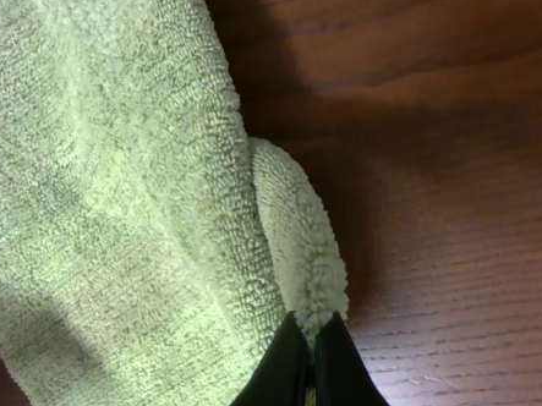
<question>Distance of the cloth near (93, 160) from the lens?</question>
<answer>Its depth is about 19.3 cm.</answer>
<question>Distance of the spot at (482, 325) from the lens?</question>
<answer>Its depth is about 14.8 cm.</answer>
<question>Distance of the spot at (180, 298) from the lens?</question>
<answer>Its depth is about 18.4 cm.</answer>
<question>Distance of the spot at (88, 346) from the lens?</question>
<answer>Its depth is about 20.6 cm.</answer>
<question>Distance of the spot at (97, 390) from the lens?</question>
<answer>Its depth is about 20.7 cm.</answer>
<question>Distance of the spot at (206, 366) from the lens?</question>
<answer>Its depth is about 18.1 cm.</answer>
